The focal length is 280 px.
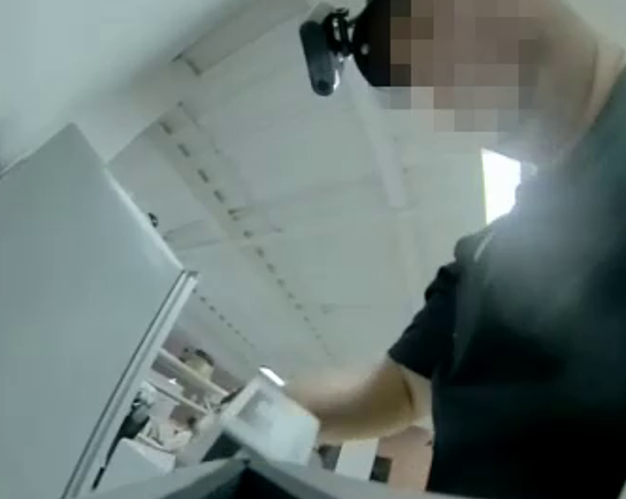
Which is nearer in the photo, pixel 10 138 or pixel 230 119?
pixel 10 138

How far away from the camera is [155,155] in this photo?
1878mm

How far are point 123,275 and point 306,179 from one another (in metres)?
1.633

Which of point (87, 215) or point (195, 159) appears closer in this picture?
point (87, 215)

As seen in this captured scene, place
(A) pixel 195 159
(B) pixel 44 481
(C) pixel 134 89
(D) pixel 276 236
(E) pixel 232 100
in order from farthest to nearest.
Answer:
(D) pixel 276 236, (A) pixel 195 159, (E) pixel 232 100, (C) pixel 134 89, (B) pixel 44 481

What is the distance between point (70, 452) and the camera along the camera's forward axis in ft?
1.125

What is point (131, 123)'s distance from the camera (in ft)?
3.767

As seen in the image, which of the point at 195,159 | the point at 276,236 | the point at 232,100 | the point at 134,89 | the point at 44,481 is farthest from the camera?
the point at 276,236

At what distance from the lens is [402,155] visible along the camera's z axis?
1.750 m

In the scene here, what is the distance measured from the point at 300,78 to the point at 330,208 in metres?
0.899

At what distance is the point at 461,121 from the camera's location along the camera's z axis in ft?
4.984

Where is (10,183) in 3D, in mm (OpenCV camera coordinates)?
(-474, -147, 315)

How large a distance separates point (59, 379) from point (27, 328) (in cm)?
12.4

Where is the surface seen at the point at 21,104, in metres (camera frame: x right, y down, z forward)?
(-0.523, -0.333, 0.371)

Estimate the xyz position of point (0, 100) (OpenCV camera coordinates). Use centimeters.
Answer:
(-46.8, -29.1, 28.8)

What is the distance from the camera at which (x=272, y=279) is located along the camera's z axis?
2.887 m

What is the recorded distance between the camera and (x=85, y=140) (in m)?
0.453

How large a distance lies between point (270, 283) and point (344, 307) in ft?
2.679

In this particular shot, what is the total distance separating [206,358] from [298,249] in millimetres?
2260

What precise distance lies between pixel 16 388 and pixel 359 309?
9.516 ft

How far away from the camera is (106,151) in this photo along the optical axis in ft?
3.344

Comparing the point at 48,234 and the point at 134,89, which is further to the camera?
the point at 134,89

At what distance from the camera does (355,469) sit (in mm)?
1904
